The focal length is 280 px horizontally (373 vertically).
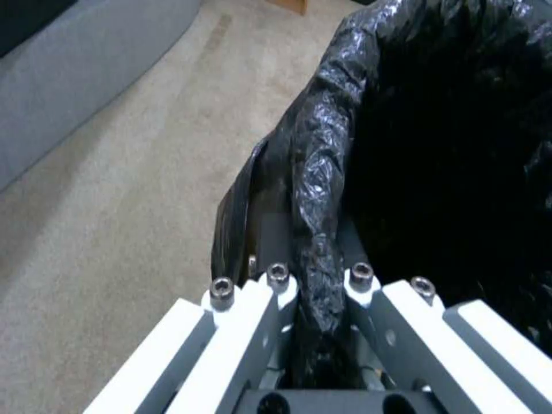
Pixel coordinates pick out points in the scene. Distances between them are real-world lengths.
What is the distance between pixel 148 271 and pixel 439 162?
473mm

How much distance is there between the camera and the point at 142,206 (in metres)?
0.568

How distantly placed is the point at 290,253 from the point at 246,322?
0.034 metres

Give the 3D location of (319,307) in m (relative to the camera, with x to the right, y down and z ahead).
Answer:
(0.014, 0.025, 0.092)

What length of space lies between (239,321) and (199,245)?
49.5 centimetres

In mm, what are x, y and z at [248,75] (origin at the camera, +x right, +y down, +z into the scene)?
(-90, -312, 892)

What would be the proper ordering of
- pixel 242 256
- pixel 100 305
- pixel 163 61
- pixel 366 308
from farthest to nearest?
pixel 163 61, pixel 100 305, pixel 242 256, pixel 366 308

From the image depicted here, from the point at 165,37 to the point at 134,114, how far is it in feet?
0.810

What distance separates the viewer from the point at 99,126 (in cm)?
64.9

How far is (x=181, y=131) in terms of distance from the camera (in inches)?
27.55

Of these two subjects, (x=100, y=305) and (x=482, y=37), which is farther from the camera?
(x=100, y=305)

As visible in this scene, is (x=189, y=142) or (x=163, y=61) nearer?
(x=189, y=142)

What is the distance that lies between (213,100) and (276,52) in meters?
0.338

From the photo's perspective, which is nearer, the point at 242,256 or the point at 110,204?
the point at 242,256

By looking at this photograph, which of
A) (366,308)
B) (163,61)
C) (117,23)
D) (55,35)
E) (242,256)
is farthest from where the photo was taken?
(163,61)

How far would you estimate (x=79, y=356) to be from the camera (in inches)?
16.35

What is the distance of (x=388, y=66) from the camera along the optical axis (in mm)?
148

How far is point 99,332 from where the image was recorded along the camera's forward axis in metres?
0.437

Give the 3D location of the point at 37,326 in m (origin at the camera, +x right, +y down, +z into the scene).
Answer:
(-0.364, 0.137, 0.422)

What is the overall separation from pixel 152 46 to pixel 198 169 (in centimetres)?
34.8

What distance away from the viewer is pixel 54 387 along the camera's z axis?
15.34 inches

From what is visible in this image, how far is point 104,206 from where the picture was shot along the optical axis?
0.548 metres

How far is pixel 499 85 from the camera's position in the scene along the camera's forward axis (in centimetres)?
16.3
